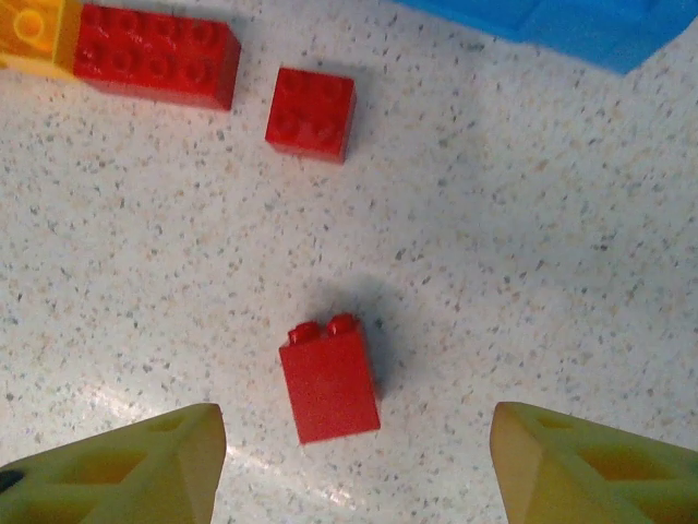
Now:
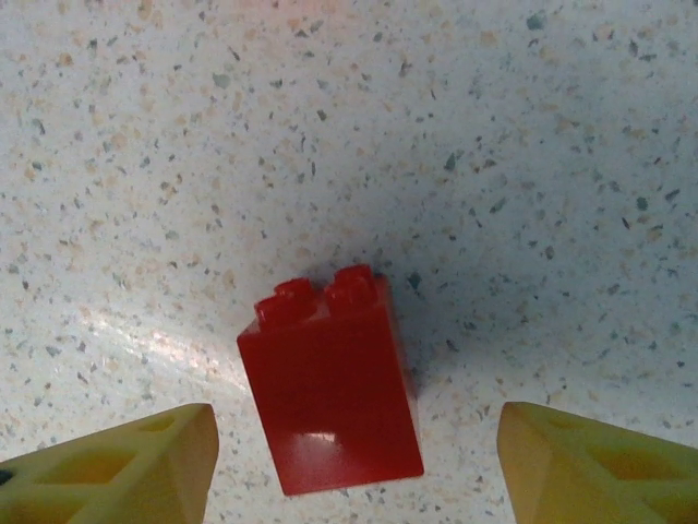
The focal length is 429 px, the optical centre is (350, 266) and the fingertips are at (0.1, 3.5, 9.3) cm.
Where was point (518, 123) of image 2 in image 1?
[436, 235]
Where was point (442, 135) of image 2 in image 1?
[394, 240]
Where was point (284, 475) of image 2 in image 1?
[301, 431]
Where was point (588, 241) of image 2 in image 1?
[478, 300]
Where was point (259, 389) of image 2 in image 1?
[289, 378]
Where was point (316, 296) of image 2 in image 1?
[321, 330]
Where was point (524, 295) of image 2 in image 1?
[443, 333]
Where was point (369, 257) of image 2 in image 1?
[351, 309]
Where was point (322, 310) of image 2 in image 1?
[325, 336]
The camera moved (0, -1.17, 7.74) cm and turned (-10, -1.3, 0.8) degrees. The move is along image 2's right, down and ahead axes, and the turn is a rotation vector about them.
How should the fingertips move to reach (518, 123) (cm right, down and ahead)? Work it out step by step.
Match in image 1: (436, 235)
Lens distortion: small
With the camera's turn undone = (436, 235) rotated by (10, 1.3, -0.8) degrees = (448, 156)
Disparity in x = 448 − 518 = -70 px
Pixels from centre = 448 − 350 = 98 px
Depth = (focal length × move right − pixels from centre × move ahead) ÷ disparity = (429 × 0 − 98 × 7.74) ÷ (-70) = (0 − 758.52) ÷ (-70) = -758.52 ÷ (-70) = 10.8 cm
Right of the camera = (x − centre x) × depth ÷ focal length = (518 − 350) × 10.8 ÷ 429 = 4.2 cm
Down from the camera = (y − centre y) × depth ÷ focal length = (123 − 266) × 10.8 ÷ 429 = -3.6 cm
Offset = (right, down, depth) − fingertips = (4.2, -3.6, 10.8) − (0.1, 3.5, 9.3) = (4.1, -7.1, 1.5) cm
Between the fingers? no
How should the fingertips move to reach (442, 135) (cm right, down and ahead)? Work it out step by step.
Match in image 1: (394, 240)
Lens distortion: small
With the camera's turn undone = (394, 240) rotated by (10, 1.3, -0.8) degrees = (404, 162)
Disparity in x = 404 − 442 = -38 px
Pixels from centre = 404 − 350 = 54 px
Depth = (focal length × move right − pixels from centre × move ahead) ÷ disparity = (429 × 0 − 54 × 7.74) ÷ (-38) = (0 − 417.96) ÷ (-38) = -417.96 ÷ (-38) = 11.0 cm
Right of the camera = (x − centre x) × depth ÷ focal length = (442 − 350) × 11.0 ÷ 429 = 2.4 cm
Down from the camera = (y − centre y) × depth ÷ focal length = (135 − 266) × 11.0 ÷ 429 = -3.4 cm
Offset = (right, down, depth) − fingertips = (2.4, -3.4, 11.0) − (0.1, 3.5, 9.3) = (2.3, -6.9, 1.7) cm
Between the fingers? no
